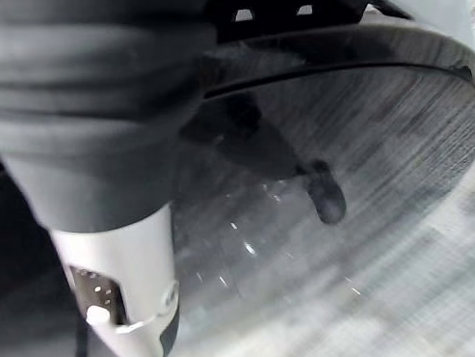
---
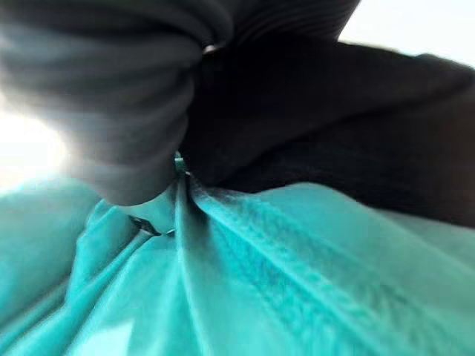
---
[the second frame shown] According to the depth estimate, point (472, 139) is 0.10 m from the camera.
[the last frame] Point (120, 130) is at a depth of 0.06 m.
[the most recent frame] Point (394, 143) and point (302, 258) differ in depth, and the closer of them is point (302, 258).
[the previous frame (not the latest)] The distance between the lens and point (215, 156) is 0.14 m.
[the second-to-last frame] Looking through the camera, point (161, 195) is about 0.11 m away.
